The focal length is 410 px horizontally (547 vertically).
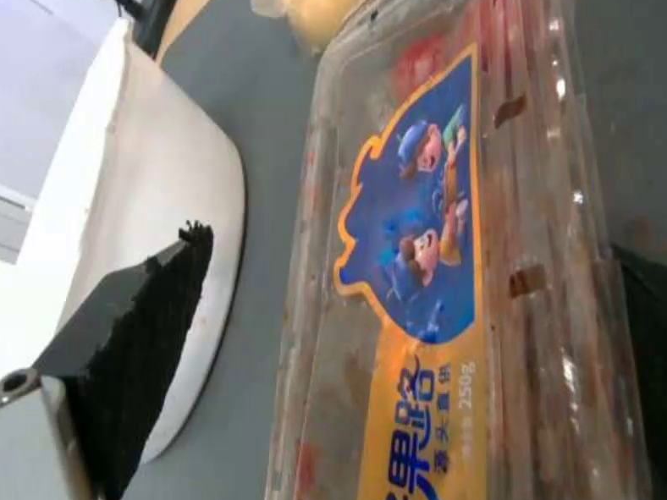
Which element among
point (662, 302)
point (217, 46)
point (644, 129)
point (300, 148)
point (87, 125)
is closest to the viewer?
point (662, 302)

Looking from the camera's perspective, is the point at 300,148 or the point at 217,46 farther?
the point at 217,46

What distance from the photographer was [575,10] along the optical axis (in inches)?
5.00

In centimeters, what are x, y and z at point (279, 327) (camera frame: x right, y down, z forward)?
(-2.6, 2.8, 20.1)

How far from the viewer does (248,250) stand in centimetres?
24.2

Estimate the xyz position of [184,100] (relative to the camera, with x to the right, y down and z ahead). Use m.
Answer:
(-0.091, -0.069, 0.257)

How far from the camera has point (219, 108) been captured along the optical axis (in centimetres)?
34.0

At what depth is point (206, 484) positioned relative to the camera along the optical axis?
0.215 m

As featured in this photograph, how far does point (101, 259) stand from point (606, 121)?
0.201 m

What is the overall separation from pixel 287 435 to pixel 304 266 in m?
0.056

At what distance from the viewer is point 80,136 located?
12.73 inches

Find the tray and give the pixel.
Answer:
(529, 215)

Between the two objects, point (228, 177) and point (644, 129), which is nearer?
point (644, 129)

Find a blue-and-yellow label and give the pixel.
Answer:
[417, 258]

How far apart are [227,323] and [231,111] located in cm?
13.9

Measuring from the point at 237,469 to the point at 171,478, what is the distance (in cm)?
6.8

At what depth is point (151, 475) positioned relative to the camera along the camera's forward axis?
26.0cm

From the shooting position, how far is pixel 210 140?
0.255 meters

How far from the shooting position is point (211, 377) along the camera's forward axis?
0.779ft
